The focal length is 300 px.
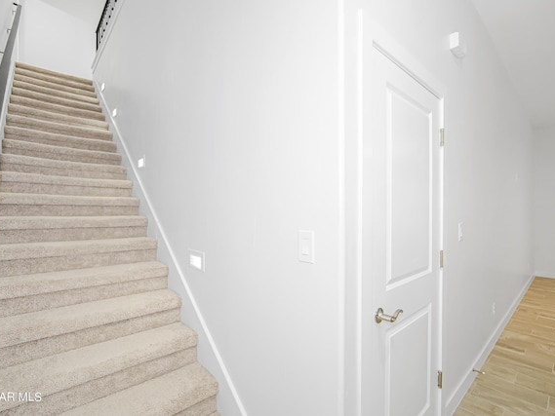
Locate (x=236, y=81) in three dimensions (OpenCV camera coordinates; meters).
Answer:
(-0.21, -0.67, 1.59)

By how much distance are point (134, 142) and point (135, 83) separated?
0.64 m

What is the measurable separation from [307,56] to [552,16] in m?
2.65

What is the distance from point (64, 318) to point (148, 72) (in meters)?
2.22

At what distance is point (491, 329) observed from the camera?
279cm

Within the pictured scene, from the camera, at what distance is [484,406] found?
1.99 m

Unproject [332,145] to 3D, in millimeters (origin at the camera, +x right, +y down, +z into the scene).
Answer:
(204, -232, 1104)

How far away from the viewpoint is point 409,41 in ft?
4.91

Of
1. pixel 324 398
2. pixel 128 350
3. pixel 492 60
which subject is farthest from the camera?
pixel 492 60

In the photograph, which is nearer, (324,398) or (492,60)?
(324,398)

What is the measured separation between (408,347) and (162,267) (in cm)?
175

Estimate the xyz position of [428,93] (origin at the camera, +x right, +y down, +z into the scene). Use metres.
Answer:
(0.86, -0.65, 1.67)

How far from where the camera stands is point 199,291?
1933 millimetres

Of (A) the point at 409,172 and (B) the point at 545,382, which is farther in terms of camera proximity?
(B) the point at 545,382

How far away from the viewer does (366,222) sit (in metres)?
1.20

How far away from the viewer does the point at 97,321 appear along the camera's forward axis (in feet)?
5.77

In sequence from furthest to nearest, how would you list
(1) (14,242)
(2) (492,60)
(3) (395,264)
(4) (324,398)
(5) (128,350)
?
(2) (492,60), (1) (14,242), (5) (128,350), (3) (395,264), (4) (324,398)

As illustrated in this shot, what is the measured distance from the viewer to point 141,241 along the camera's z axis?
2.50 meters

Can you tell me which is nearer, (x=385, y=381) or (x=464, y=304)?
(x=385, y=381)

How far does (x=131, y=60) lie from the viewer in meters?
3.45

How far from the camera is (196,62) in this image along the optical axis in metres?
1.99

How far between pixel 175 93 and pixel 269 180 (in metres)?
1.40

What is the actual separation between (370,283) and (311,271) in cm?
26
